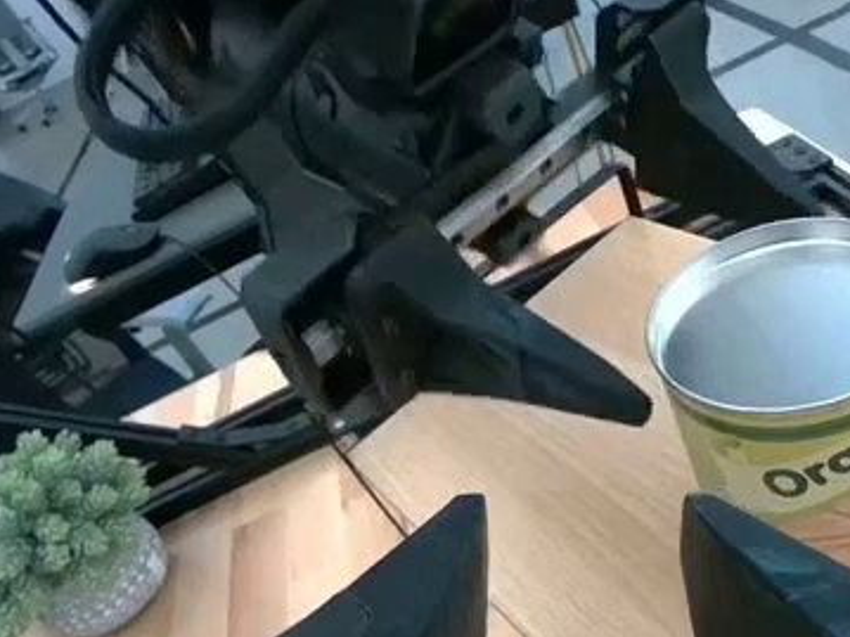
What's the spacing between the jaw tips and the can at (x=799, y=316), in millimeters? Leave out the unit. 98
